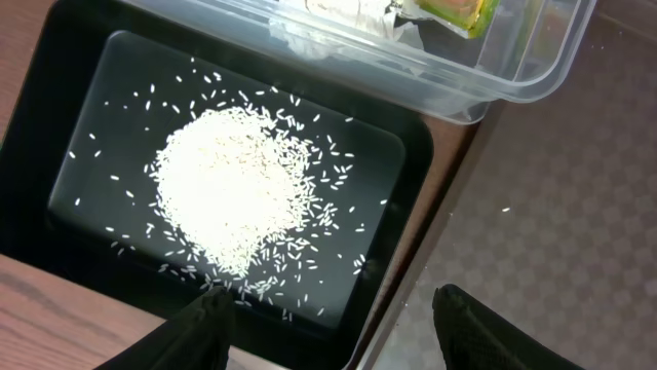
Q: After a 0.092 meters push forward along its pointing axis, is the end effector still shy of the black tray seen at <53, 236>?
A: yes
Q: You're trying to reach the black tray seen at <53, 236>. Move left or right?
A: Hmm, left.
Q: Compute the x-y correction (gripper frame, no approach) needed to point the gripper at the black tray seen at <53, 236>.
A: Move the gripper 0.219 meters to the left and 0.079 meters down.
